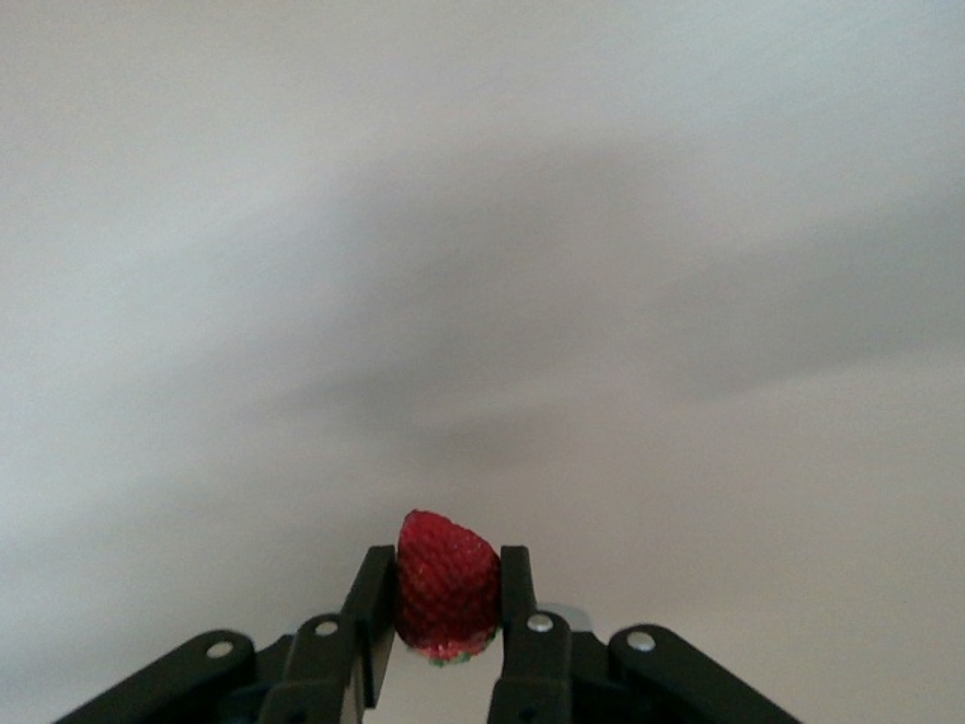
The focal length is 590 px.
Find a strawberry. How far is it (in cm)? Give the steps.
Position in the image: (447, 585)
Opposite edges: (447, 519), (447, 661)
Apparent span = 661 − 519 = 142 px
Real span ≈ 3.5 cm
Distance = focal length × real span / apparent span = 590 × 3.5 / 142 = 14.5 cm
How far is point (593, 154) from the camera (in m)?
0.230
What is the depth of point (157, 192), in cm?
27.2
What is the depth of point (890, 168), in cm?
21.2
